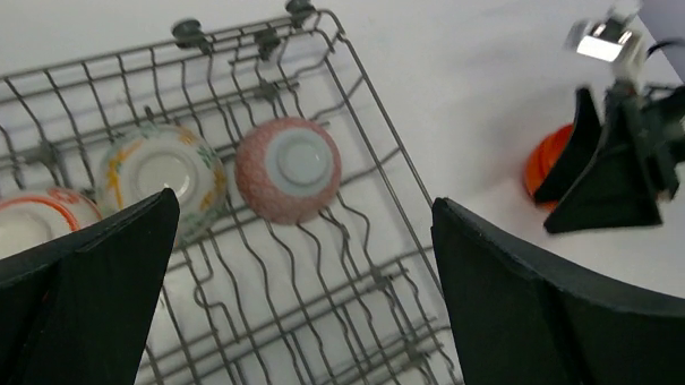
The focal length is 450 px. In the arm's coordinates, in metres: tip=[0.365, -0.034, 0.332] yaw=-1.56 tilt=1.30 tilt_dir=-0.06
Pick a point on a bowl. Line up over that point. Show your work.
Bowl: pixel (289, 157)
Spot straight below the gripper: (230, 296)
Offset right in the picture ≈ 0.038 m
Offset up in the picture ≈ 0.122 m
Picture right, in the arm's axes = (cos(yaw), sin(yaw)) = (cos(-1.56), sin(-1.56)) = (0.011, -1.000)
Picture up, in the arm's axes = (-sin(yaw), cos(yaw)) = (1.000, 0.011)
Move = offset right × picture right + offset up × picture up = 0.038 × (0.011, -1.000) + 0.122 × (1.000, 0.011) = (0.122, -0.037) m
New position = tip + move = (0.365, -0.034) + (0.122, -0.037) = (0.487, -0.071) m
Distance to move = √(0.122² + (-0.037)²) = 0.127 m
Lined up before the move (within 0.02 m)? 0.127 ≥ 0.02, so no
